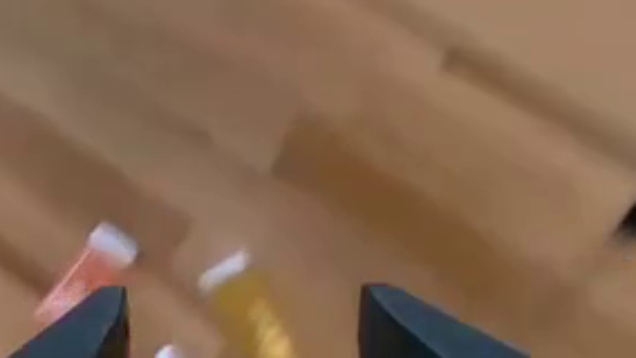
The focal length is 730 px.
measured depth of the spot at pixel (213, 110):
15.5in
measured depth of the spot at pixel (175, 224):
15.3in
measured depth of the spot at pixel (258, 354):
15.1in
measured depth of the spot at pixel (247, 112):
15.4in
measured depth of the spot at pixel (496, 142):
15.2in
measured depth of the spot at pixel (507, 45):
15.3in
